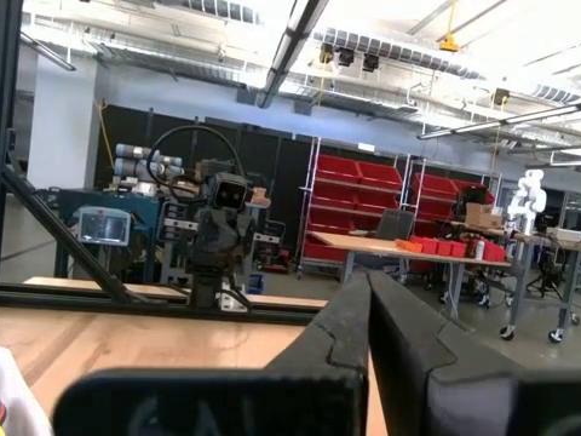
measured depth of pixel [569, 36]: 11.1 feet.
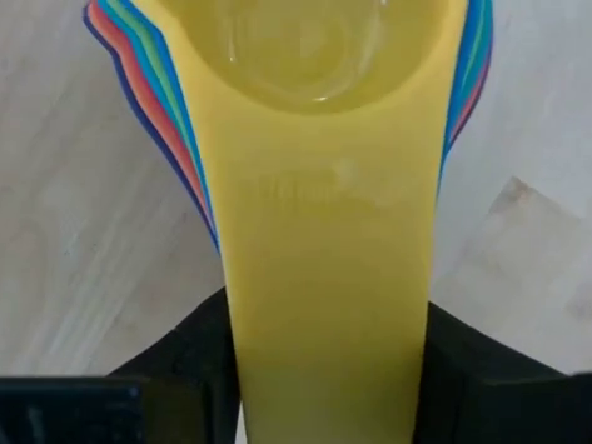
measured depth of pixel [108, 339]: 0.5 feet.
